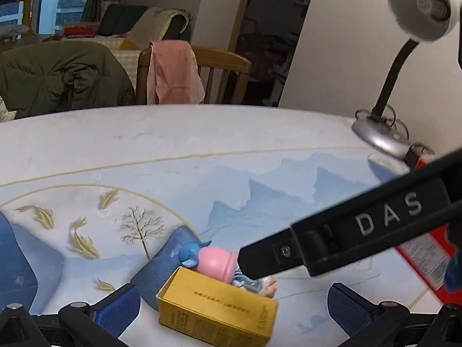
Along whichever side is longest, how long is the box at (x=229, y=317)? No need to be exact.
Somewhere around 7 cm.

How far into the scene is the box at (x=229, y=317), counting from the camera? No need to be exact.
Approximately 17 cm.

